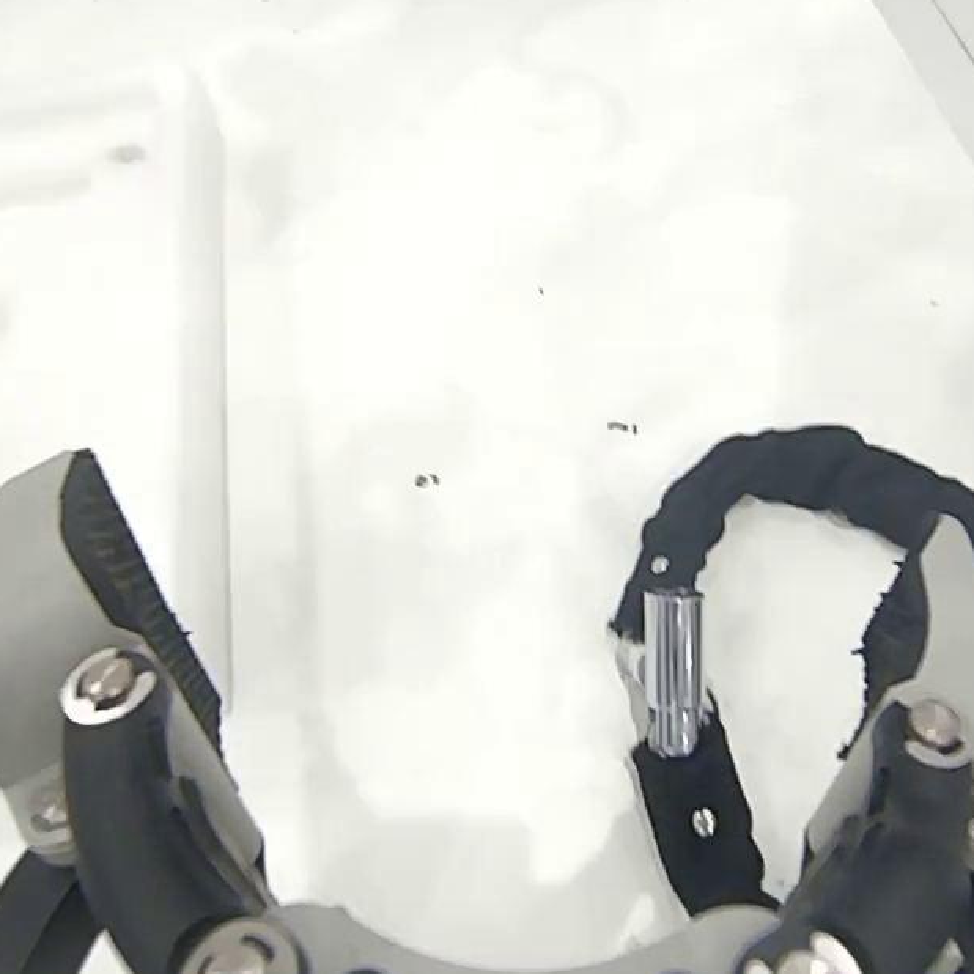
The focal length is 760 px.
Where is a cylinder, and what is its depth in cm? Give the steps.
Pixel: (677, 672)
Endpoints: (673, 590), (673, 756)
Size in the image = 756 - 590 = 166 px
Physical size ~ 4.9 cm
Depth = focal length * physical size / size in the image = 760 * 4.9 / 166 = 22.4 cm
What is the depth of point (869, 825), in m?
0.075
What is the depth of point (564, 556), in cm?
27.8
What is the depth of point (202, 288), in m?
0.310
